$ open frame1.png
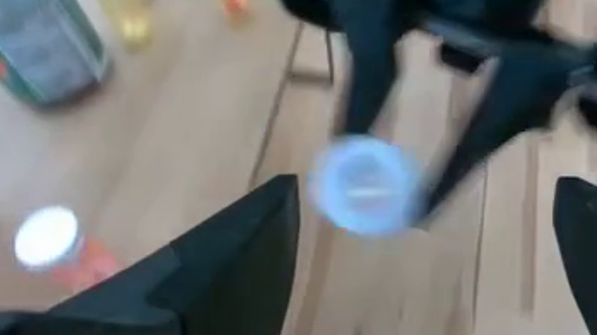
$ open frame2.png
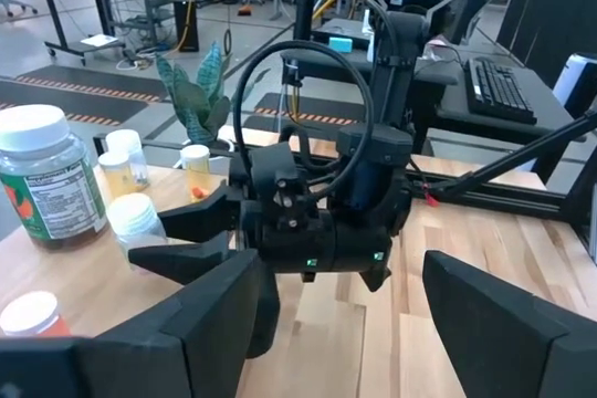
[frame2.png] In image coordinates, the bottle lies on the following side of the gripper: left.
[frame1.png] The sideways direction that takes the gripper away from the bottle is right.
